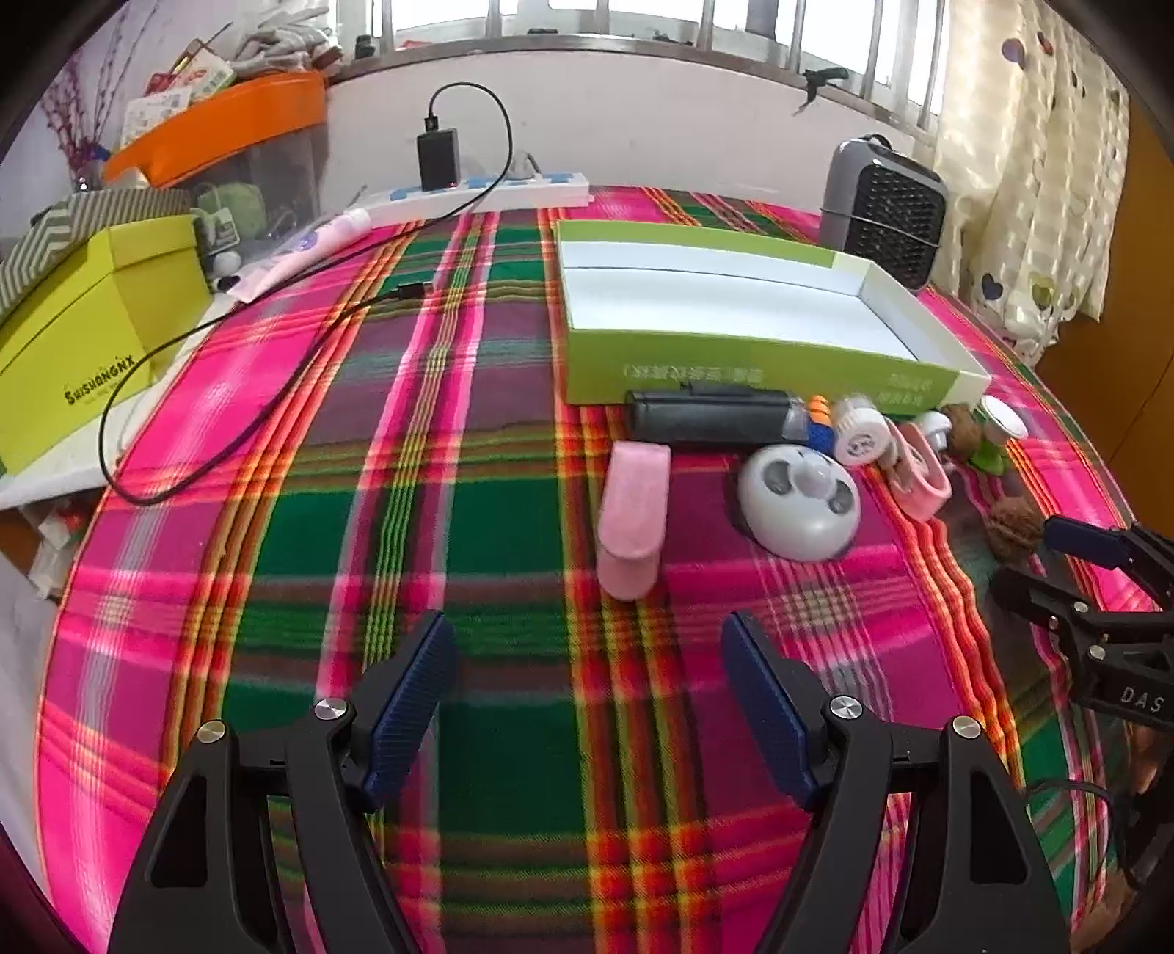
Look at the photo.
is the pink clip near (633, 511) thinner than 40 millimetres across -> yes
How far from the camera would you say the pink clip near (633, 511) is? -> The pink clip near (633, 511) sits about 121 millimetres away.
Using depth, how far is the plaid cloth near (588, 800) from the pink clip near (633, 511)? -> roughly 77 millimetres
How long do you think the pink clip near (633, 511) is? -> My estimate is 47 millimetres.
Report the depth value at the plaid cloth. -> 94 millimetres.
